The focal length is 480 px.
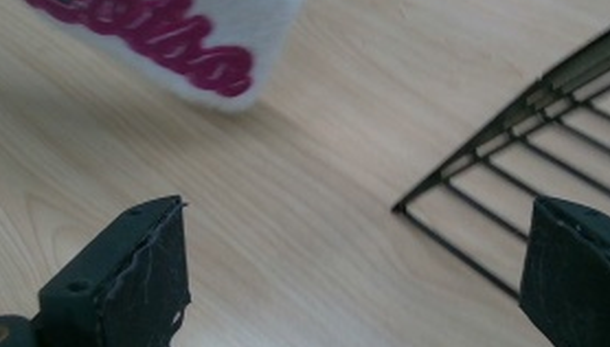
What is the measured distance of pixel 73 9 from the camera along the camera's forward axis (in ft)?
0.751

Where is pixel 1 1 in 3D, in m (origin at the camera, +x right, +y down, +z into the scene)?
(-0.229, -0.130, 0.368)

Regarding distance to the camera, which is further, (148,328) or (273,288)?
(273,288)

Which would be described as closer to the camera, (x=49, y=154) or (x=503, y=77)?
(x=49, y=154)

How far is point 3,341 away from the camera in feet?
0.199

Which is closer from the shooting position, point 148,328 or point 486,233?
point 148,328

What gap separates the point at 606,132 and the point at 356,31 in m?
0.180

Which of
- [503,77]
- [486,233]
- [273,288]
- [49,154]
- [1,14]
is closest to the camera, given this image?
[273,288]

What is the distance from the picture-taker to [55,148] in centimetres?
26.8

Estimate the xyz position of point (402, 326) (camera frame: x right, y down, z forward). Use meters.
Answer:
(0.042, 0.066, 0.203)

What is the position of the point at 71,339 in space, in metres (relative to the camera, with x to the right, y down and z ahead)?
(-0.032, 0.023, 0.065)

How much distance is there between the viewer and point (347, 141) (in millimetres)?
278

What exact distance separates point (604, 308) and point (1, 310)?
8.73 inches

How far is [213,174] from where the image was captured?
258 mm

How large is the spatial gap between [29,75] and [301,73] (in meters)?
0.174

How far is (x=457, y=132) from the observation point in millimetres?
286

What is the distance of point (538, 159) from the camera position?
0.897 feet

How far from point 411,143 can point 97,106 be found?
189mm

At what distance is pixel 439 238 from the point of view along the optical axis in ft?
0.762

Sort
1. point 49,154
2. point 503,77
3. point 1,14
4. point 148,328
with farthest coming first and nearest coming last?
point 1,14
point 503,77
point 49,154
point 148,328

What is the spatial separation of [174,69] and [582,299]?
215mm

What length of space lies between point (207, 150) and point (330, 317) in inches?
4.70

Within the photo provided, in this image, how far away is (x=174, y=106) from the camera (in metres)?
0.294
